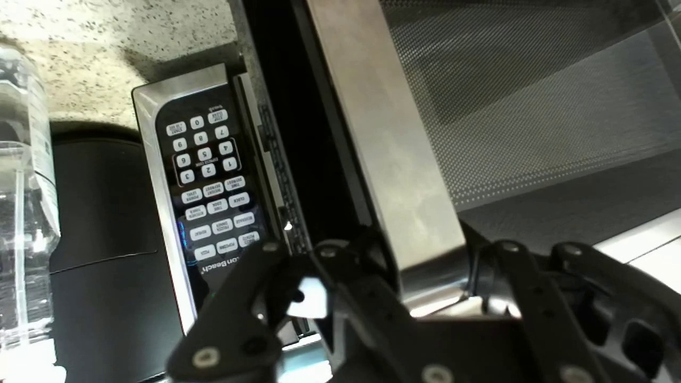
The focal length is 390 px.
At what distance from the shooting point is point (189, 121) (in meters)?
0.341

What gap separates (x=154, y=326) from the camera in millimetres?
419

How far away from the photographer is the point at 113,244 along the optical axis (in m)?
0.419

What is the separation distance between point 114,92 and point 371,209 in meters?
0.361

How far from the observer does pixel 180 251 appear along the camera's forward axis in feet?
1.060

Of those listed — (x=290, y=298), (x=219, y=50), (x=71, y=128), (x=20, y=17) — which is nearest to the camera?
(x=290, y=298)

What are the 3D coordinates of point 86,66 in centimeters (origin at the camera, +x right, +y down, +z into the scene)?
(-22.8, -11.2, 34.8)

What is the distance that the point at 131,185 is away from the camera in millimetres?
450

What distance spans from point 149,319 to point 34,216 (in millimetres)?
171

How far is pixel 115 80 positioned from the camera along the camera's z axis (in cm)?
37.7

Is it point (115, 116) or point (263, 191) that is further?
point (115, 116)

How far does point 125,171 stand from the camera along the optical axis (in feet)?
1.475

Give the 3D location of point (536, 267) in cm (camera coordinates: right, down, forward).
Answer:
(5.6, 2.2, 11.3)

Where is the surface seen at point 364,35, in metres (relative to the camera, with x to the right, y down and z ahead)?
(0.009, -0.064, 0.161)

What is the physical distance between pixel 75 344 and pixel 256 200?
23.8 cm

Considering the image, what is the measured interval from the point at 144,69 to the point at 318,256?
338 millimetres

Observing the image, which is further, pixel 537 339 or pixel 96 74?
pixel 96 74

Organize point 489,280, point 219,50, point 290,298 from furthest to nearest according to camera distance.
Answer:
point 219,50 > point 489,280 > point 290,298

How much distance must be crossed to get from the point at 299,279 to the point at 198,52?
32.5 centimetres

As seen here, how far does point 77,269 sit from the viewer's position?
1.298 ft

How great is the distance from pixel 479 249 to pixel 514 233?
162 millimetres

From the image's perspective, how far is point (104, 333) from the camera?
0.390m
